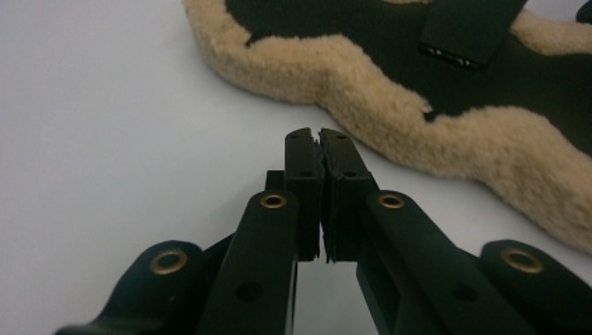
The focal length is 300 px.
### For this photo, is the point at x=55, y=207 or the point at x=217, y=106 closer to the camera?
The point at x=55, y=207.

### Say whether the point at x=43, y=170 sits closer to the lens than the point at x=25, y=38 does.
Yes.

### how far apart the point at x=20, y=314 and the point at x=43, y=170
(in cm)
Roughly 6.4 cm.

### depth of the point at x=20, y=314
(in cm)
Roughly 10.7 cm.

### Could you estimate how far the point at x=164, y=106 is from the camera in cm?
Roughly 16.6 cm.

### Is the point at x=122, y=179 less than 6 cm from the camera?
No.

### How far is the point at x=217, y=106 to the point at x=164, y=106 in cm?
Roughly 2.9 cm.

